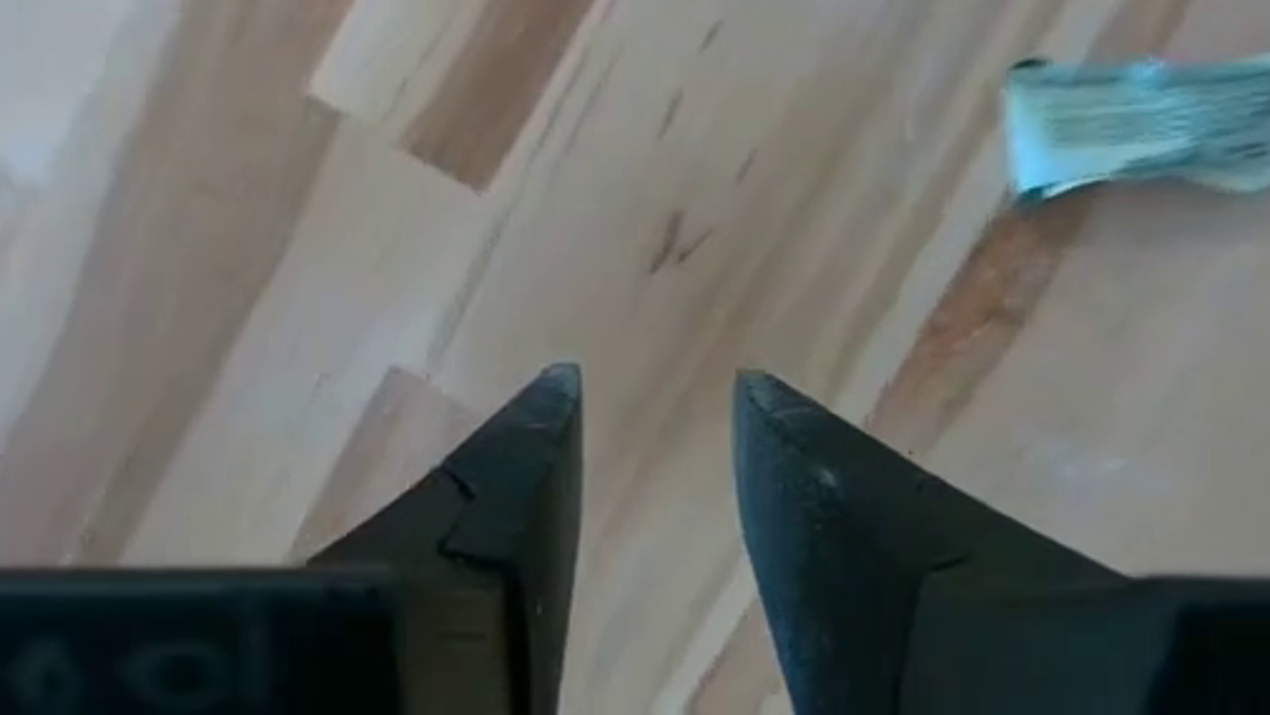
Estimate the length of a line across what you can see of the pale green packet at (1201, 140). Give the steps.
Actual size ≈ 2.1 cm
Endpoints: (1196, 67), (1204, 184)
Size in pixels = √((1204 - 1196)² + (184 - 67)²) = 117 px
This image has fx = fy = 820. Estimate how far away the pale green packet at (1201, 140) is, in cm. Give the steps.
Distance from the camera = focal length × actual size / size in pixels = 820 × 2.1 / 117 = 14.7 cm
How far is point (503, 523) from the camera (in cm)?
6.5
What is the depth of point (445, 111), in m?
0.167
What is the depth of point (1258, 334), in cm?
15.2
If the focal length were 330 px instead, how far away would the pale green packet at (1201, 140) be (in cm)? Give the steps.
Distance from the camera = focal length × actual size / size in pixels = 330 × 2.1 / 117 = 5.9 cm
